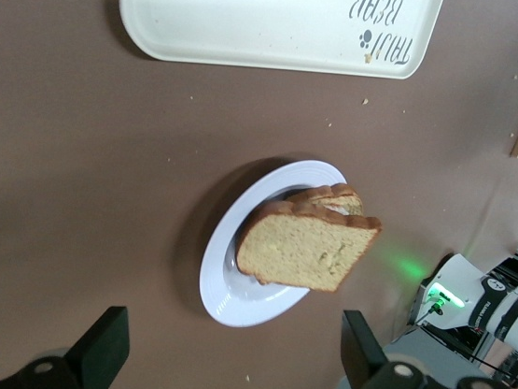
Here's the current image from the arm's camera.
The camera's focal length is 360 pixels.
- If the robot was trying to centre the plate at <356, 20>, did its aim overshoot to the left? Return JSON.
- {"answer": "yes"}
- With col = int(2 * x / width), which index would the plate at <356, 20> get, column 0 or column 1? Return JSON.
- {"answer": "column 1"}
